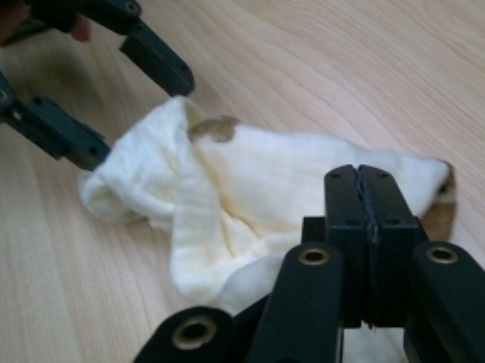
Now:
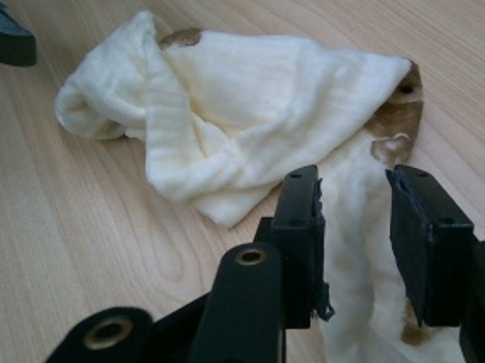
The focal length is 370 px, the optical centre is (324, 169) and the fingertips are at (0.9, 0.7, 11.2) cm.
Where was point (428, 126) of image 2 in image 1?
[461, 227]
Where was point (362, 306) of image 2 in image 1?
out of view
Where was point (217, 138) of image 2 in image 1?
[246, 237]
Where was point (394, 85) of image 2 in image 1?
[431, 193]
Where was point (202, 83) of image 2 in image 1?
[233, 182]
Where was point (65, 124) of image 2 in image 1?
[88, 209]
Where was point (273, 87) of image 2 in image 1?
[307, 191]
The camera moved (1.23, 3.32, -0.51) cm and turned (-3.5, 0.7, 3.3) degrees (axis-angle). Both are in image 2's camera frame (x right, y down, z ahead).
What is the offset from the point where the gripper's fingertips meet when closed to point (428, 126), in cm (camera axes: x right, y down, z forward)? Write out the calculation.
Same point in image 1: (461, 227)
Lens distortion: small
Without the rotation = (461, 227) rotated by (3.5, -0.7, -3.3) degrees = (457, 196)
Shift in y = 196 - 126 = 70 px
Pixels from centre = 196 - 169 = 27 px
Depth = (focal length · move down - pixels from centre · move ahead) / shift = (370 · 3.32 - 27 · (-0.51)) / 70 = (1228.4 - (-13.77)) / 70 = 1242.17 / 70 = 17.7 cm
Right of the camera = (x - centre x) · depth / focal length = (428 - 324) · 17.7 / 370 = 5.0 cm
Down from the camera = (y - centre y) · depth / focal length = (126 - 169) · 17.7 / 370 = -2.1 cm
Offset = (right, down, depth) - fingertips = (5.0, -2.1, 17.7) - (0.9, 0.7, 11.2) = (4.1, -2.8, 6.5) cm
Is that point where the fingertips would close? no
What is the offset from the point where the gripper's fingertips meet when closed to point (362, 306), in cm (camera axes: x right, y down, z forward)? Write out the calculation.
Same point in image 1: out of view, so can't triangulate
Depth ≈ 11.7 cm
Right of the camera = (x - centre x) · depth / focal length = (362 - 324) · 11.7 / 370 = 1.2 cm
Down from the camera = (y - centre y) · depth / focal length = (306 - 169) · 11.7 / 370 = 4.3 cm
Offset = (right, down, depth) - fingertips = (1.2, 4.3, 11.7) - (0.9, 0.7, 11.2) = (0.3, 3.6, 0.5) cm
Is that point where the fingertips would close? no
